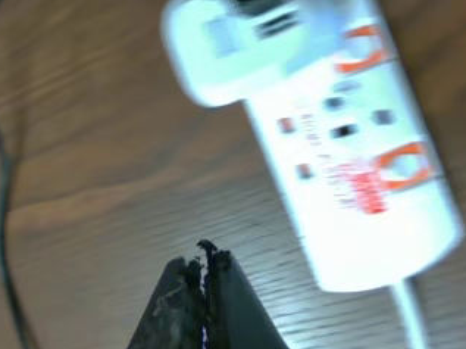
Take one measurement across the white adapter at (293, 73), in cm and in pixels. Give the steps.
Real size ≈ 8.3 cm
Opposite edges: (215, 105), (389, 34)
Size in pixels = sqrt((389 - 215)^2 + (105 - 34)^2) = 188 px
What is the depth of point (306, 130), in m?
0.213
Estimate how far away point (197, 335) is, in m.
0.073
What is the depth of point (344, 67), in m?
0.205
